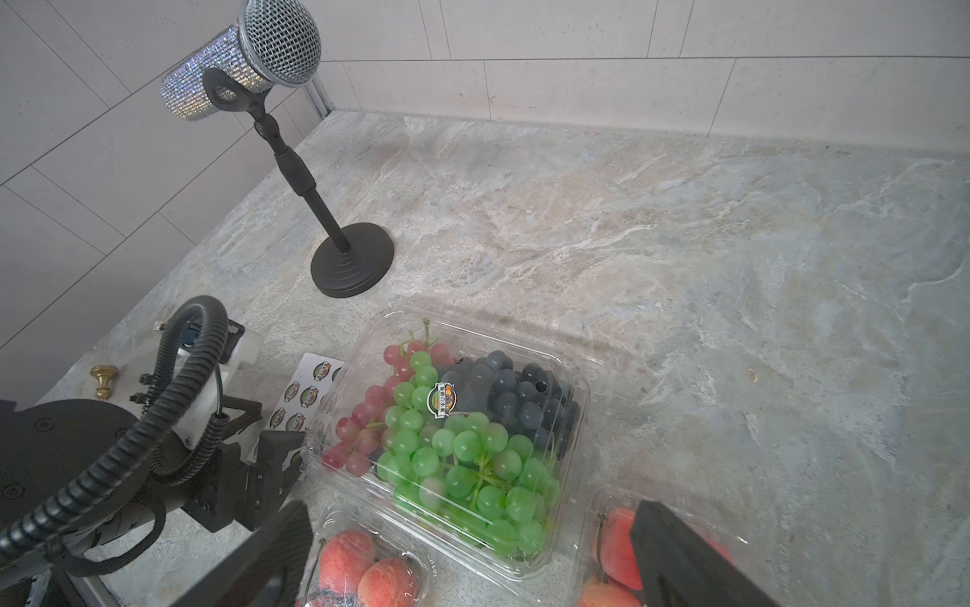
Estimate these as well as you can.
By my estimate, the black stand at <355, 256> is 0.447 meters from the camera.
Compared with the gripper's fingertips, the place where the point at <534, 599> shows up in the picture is lower.
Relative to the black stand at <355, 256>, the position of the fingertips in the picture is lower.
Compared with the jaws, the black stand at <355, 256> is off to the left.
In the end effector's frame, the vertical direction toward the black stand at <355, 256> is down.
